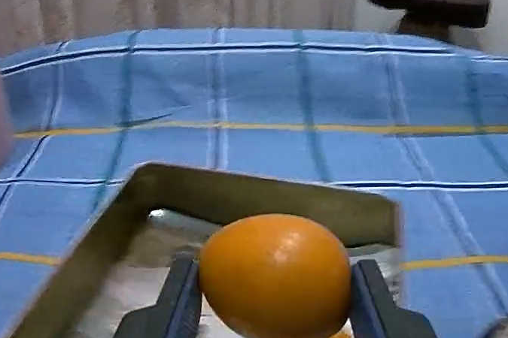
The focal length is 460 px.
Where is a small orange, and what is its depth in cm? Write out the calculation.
Pixel: (272, 272)
Edges: (199, 281), (349, 281)
Size in the image = 349 - 199 = 150 px
Real size ≈ 3.6 cm
Depth = focal length · real size / size in the image = 460 · 3.6 / 150 = 11.0 cm
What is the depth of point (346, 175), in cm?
33.4
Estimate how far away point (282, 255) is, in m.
0.104
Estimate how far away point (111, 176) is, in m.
0.323
